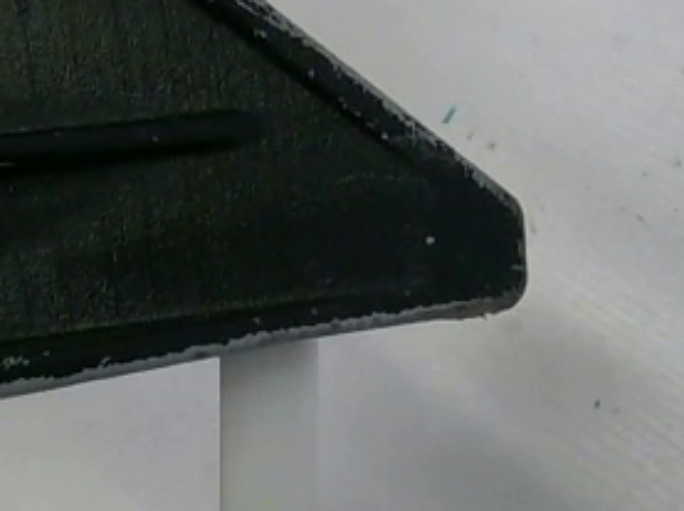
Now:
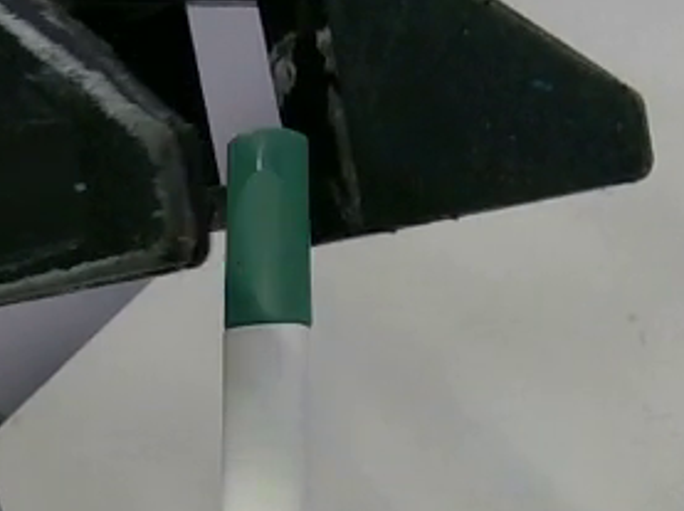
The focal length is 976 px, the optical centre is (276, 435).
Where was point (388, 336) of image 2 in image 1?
out of view
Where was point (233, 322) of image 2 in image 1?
moved
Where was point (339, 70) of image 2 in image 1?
moved
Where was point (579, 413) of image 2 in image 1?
hidden
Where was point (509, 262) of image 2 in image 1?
hidden
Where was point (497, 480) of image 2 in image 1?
hidden
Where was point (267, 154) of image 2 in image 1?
moved
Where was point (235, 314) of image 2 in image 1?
moved
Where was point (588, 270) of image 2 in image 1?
hidden
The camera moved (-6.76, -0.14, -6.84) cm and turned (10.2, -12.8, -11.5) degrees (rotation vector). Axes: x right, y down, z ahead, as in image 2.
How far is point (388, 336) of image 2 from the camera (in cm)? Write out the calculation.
Match in image 1: out of view, so can't triangulate
Depth by eye ≈ 48.6 cm
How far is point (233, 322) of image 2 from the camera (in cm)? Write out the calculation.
Match in image 1: it moved, so can't triangulate
Depth by eye ≈ 13.8 cm
